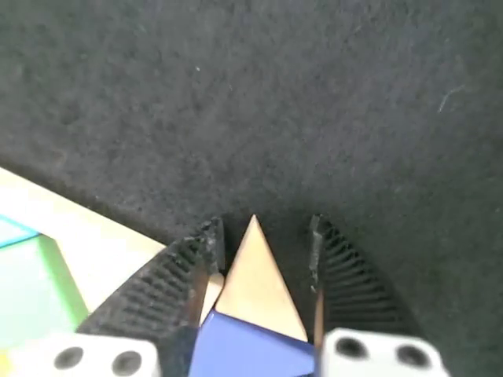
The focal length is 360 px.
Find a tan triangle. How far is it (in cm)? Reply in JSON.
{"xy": [255, 298], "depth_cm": 12.1}
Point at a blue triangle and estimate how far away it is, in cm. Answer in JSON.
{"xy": [234, 347], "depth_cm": 12.5}
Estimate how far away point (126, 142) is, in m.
0.117
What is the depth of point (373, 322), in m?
0.083
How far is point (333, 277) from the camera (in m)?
0.097
